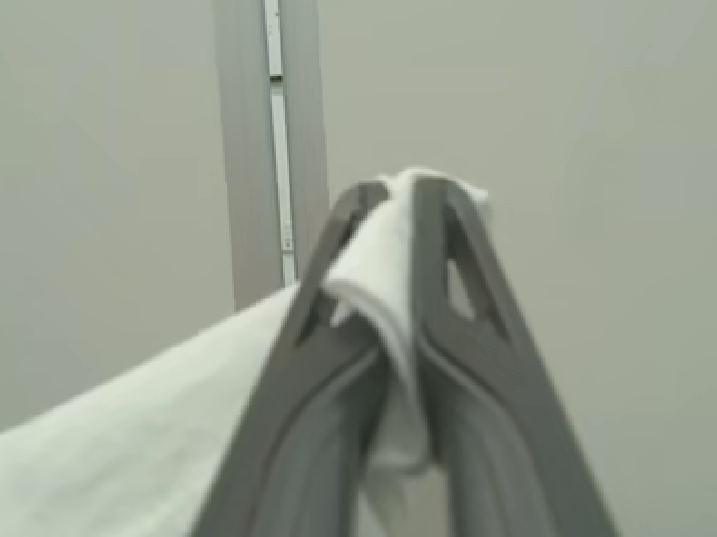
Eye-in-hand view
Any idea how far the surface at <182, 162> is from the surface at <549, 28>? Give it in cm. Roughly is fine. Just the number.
27
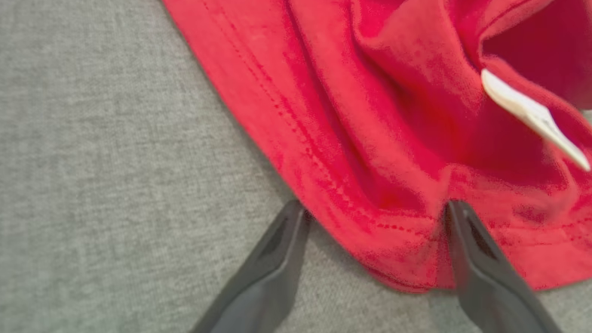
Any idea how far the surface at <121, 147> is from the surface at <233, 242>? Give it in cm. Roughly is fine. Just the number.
3
